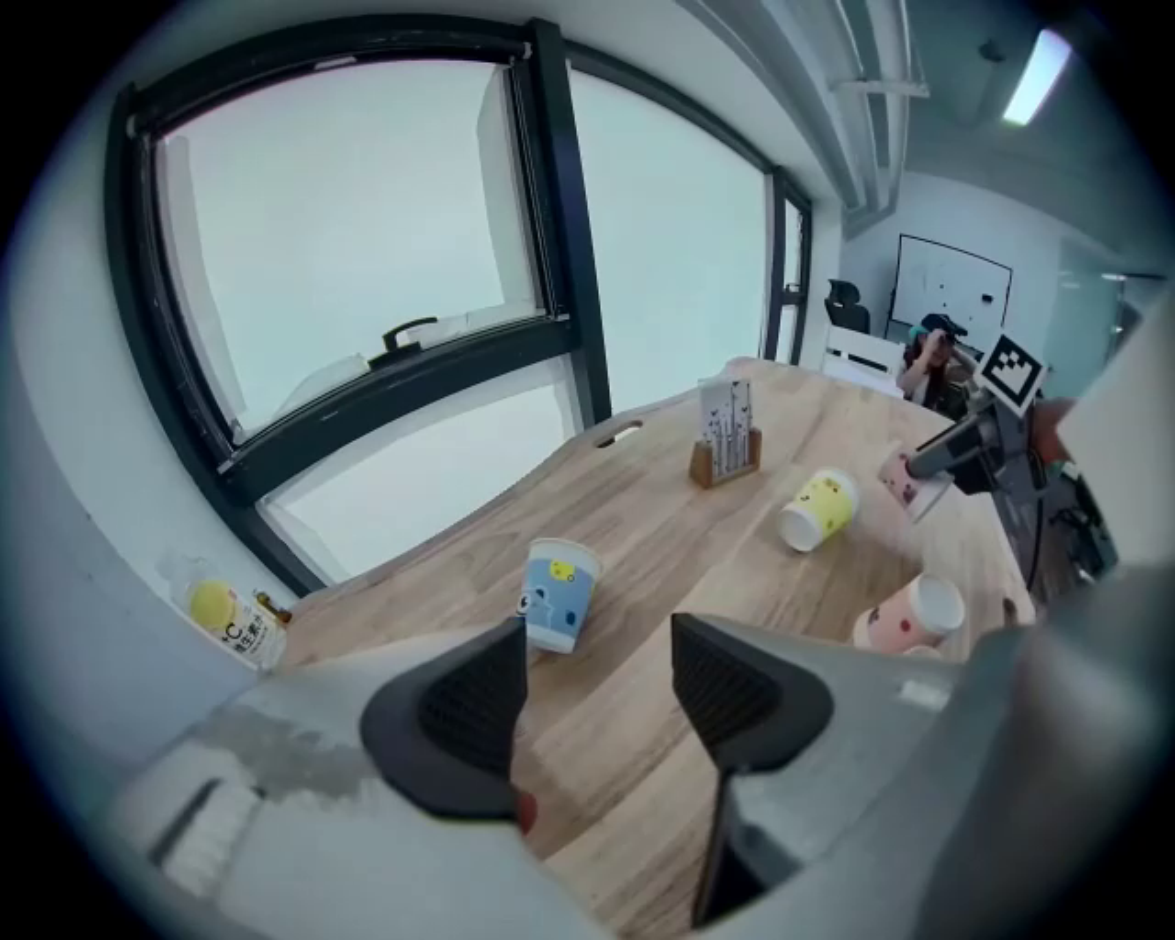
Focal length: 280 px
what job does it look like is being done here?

it looks like grippers are being used to pick up or move things around on a table.

how long the blue cup at column 557, row 593 in real life
Use cm.

9 cm

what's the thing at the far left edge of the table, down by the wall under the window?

it's a clear plastic bottle with a yellow and white label.

How far from the camera would you say the blue cup at column 557, row 593 is? Use cm.

21 cm

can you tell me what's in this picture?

it's a fisheye view past a gripper's black fingers of a wooden table with several patterned paper cups and a small card in a wooden stand, next to big windows, with a person and a whiteboard in the background.

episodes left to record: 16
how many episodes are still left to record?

16 episodes

